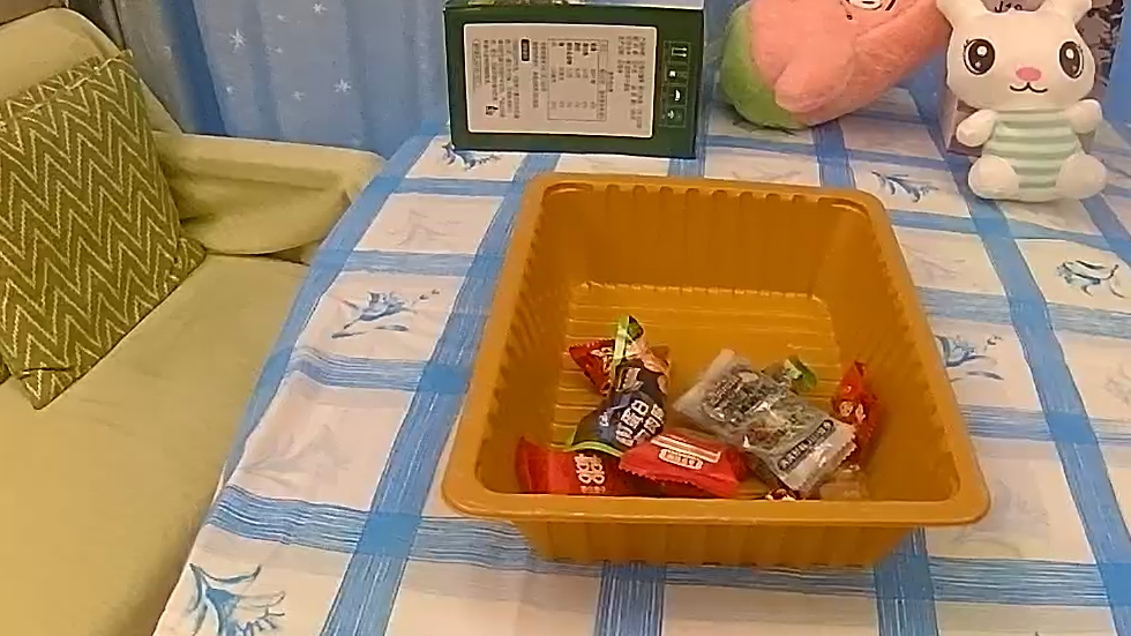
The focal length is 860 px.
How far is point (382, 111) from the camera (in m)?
1.161
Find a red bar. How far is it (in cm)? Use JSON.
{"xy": [682, 458], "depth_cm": 37.3}
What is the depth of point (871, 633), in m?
0.358
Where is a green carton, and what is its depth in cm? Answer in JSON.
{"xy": [578, 60], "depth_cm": 61.6}
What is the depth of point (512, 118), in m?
0.649
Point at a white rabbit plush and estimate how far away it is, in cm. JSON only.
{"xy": [1028, 95], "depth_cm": 59.9}
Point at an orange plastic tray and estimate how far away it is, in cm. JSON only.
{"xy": [717, 210], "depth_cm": 50.8}
